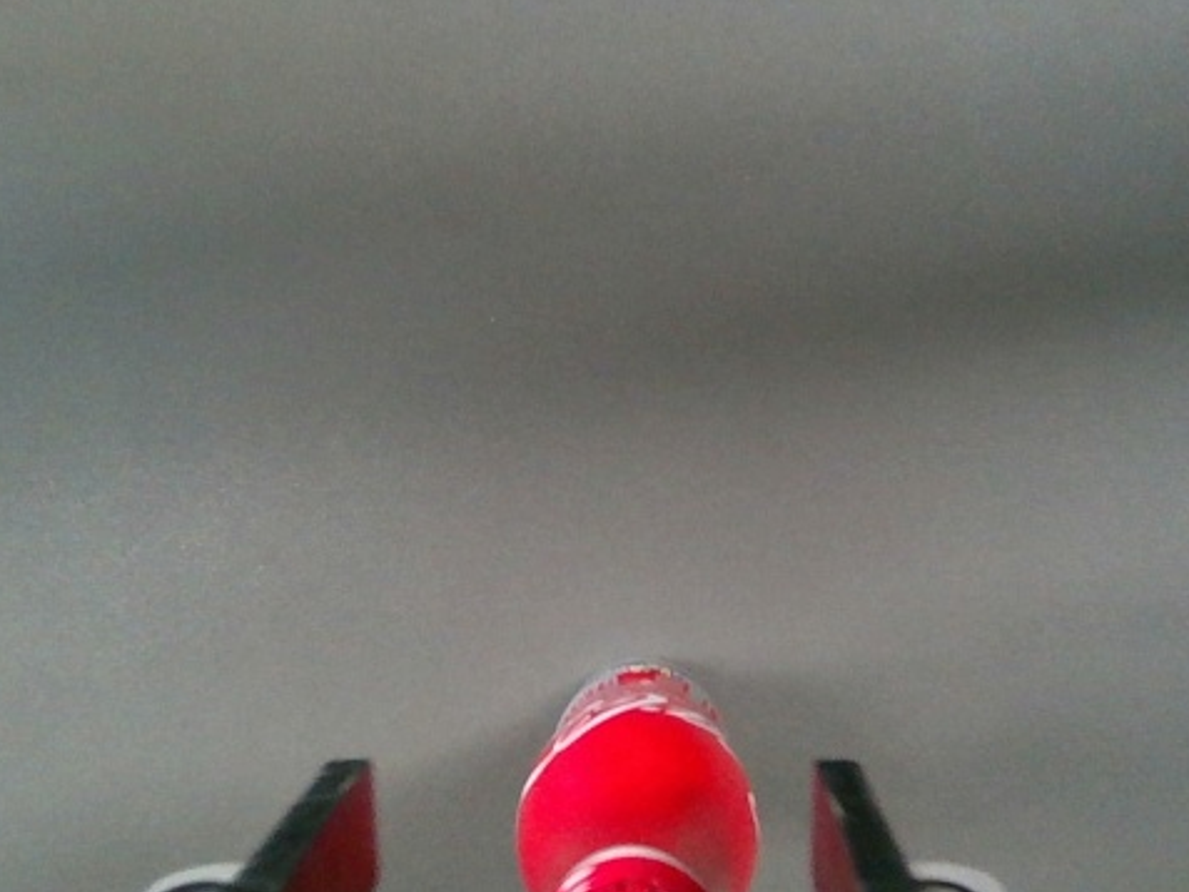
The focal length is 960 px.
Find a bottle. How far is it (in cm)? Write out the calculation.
Pixel: (639, 818)
Opposite edges: (519, 862), (754, 862)
Size in pixels = 754 - 519 = 235 px
True size ~ 4.4 cm
Distance = focal length * true size / size in pixels = 960 * 4.4 / 235 = 18.0 cm
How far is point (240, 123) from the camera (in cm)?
32.1
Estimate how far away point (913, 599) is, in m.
0.309
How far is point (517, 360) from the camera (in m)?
0.315
